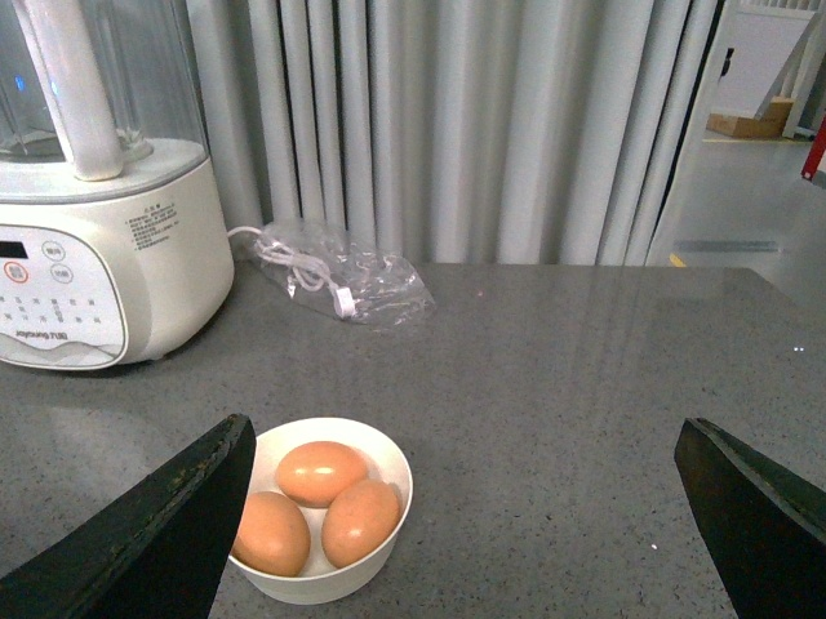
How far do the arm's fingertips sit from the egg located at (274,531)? The egg located at (274,531) sits 22.8 cm from the gripper's fingertips.
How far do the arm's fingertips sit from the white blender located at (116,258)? The white blender located at (116,258) sits 39.4 cm from the gripper's fingertips.
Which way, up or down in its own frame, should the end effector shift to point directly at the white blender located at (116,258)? To aim directly at the white blender located at (116,258), the end effector must shift, in its own frame, down.
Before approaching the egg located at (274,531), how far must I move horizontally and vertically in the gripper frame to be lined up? In gripper coordinates, pointing the fingers straight at the egg located at (274,531) calls for a shift of 8.7 cm to the left and 17.9 cm down.
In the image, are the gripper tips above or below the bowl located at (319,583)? In the image, the gripper tips are above the bowl located at (319,583).
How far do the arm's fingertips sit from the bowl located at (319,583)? The bowl located at (319,583) sits 21.3 cm from the gripper's fingertips.
